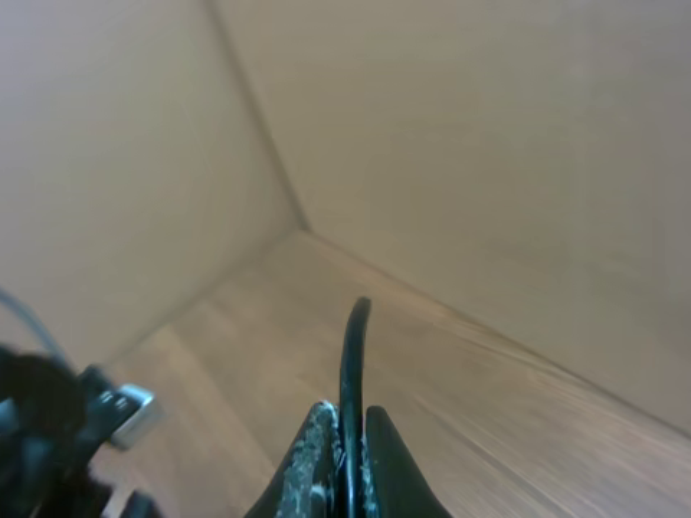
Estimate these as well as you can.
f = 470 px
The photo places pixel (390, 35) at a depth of 528 millimetres.
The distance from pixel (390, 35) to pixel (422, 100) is 81 millimetres.
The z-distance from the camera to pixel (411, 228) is 754 millimetres.
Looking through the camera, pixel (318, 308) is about 923 millimetres away.
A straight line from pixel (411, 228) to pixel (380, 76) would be 252 millimetres long.
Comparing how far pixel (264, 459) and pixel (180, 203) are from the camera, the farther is pixel (180, 203).
